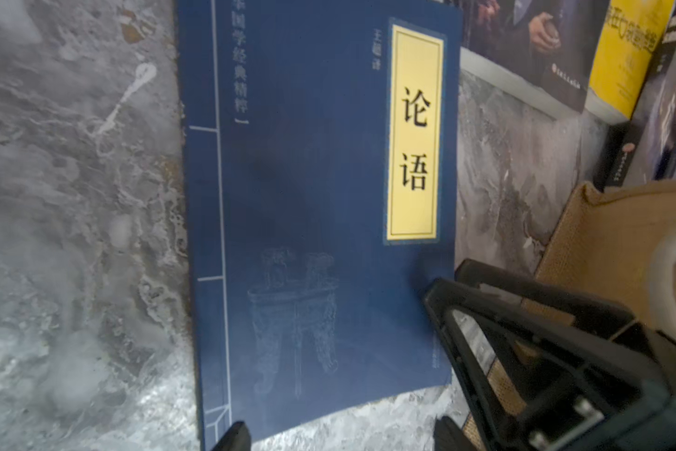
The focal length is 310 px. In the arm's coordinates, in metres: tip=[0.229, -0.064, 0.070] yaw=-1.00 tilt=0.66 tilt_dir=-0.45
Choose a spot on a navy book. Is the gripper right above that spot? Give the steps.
Navy book: pixel (315, 210)
Going straight down, the gripper lands at: (276, 362)
Gap right in the image: about 0.020 m
Gap up in the image: about 0.062 m
Image right, in the arm's axes = (cos(yaw), sin(yaw)) = (cos(-1.00), sin(-1.00)) = (0.540, -0.841)
Image up, in the arm's axes = (-sin(yaw), cos(yaw)) = (0.841, 0.540)
Move = gap right * image right + gap up * image up = 0.020 * (0.540, -0.841) + 0.062 * (0.841, 0.540) = (0.063, 0.017) m
Goal = tip + move = (0.229, -0.064) + (0.063, 0.017) = (0.292, -0.047) m
Distance to move = sqrt(0.063^2 + 0.017^2) = 0.065 m
Lined up (within 0.02 m)? 0.065 >= 0.02, so no
